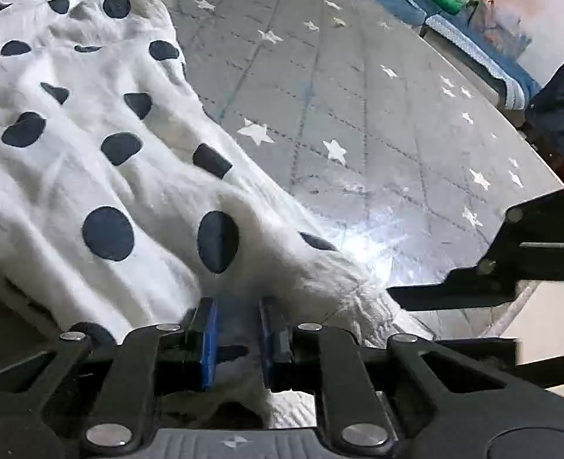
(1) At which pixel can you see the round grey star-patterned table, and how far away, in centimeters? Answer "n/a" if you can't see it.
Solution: [329, 72], 37.6 centimeters
